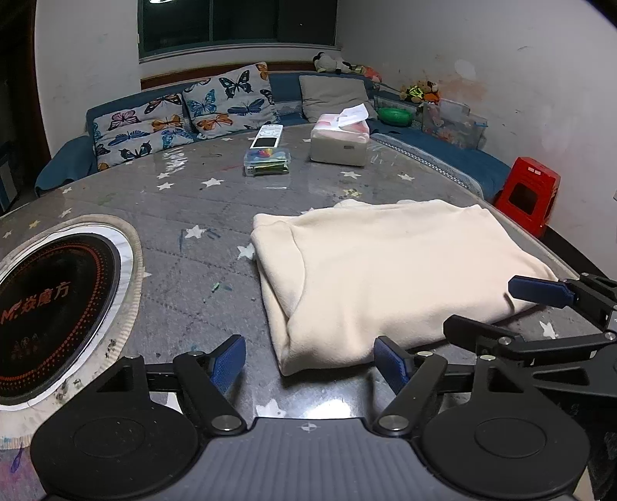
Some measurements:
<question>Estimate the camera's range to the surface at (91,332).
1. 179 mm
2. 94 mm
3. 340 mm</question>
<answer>1</answer>
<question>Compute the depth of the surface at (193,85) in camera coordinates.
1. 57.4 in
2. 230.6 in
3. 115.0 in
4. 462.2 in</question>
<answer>1</answer>
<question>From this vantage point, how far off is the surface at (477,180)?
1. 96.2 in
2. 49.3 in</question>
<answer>2</answer>
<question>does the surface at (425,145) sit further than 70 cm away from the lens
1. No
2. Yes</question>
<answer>2</answer>
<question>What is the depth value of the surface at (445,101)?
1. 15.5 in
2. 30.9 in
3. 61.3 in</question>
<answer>3</answer>
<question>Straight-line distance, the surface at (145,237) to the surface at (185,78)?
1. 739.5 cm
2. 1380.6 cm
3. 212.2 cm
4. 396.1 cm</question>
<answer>3</answer>
